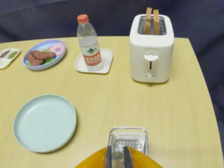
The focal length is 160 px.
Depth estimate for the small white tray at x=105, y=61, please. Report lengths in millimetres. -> 614
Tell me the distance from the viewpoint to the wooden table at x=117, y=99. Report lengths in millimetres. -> 489
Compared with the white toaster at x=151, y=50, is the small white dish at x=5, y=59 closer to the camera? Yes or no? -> No.
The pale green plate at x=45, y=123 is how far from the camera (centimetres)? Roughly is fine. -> 44
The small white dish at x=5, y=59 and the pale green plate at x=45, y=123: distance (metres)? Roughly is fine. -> 0.53
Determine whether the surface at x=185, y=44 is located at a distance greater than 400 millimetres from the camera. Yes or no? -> Yes.
